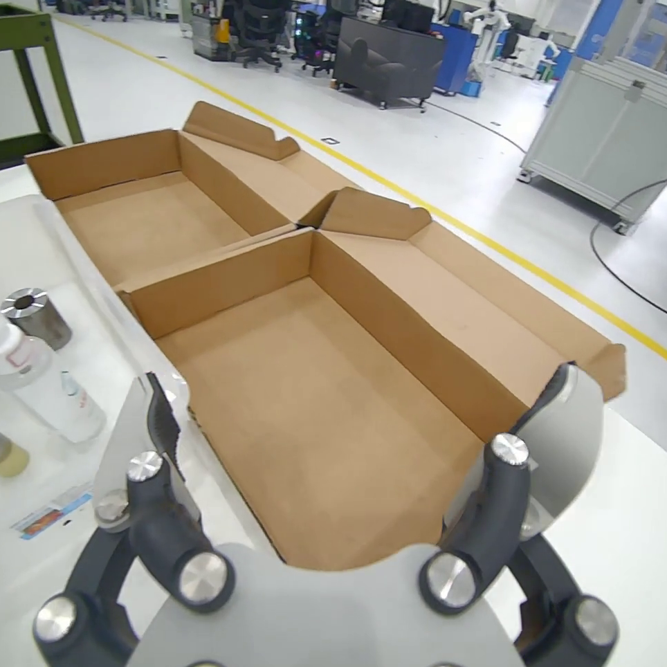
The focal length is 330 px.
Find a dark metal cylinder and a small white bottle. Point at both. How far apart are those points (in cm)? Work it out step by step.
Dark metal cylinder: at (29, 308), depth ≈ 28.6 cm
Small white bottle: at (19, 366), depth ≈ 19.7 cm
Offset in the image plane ≈ 9.5 cm
Depth offset = 28.6 - 19.7 = 8.9 cm
Total distance = √(offset in the image plane² + depth offset²) = √(9.5² + 8.9²) = 13.0 cm
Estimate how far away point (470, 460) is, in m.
0.312
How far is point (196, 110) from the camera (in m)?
0.513
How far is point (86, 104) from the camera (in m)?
2.191
